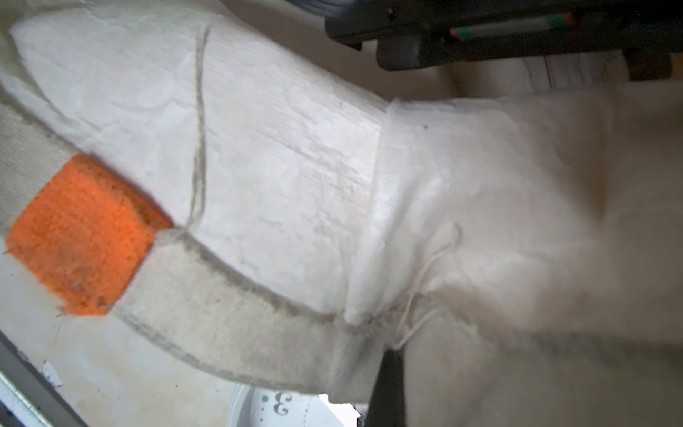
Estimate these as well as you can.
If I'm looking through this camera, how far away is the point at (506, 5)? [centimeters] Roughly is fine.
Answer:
Around 7 cm.
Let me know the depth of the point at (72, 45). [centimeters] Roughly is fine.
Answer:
Around 11 cm.
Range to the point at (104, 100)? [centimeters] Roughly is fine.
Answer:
Around 11 cm.
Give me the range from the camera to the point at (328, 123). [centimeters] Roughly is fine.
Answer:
Around 9 cm.
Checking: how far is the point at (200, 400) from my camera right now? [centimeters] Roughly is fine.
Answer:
Around 21 cm.
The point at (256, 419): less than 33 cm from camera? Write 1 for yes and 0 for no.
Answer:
1
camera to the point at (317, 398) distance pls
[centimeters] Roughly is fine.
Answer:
Around 17 cm.
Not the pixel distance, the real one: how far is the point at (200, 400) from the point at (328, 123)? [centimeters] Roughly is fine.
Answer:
Around 18 cm.
